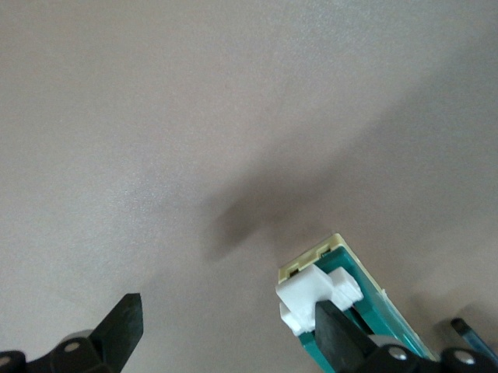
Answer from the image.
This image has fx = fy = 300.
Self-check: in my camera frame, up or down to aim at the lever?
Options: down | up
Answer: up
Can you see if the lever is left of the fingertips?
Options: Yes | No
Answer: No
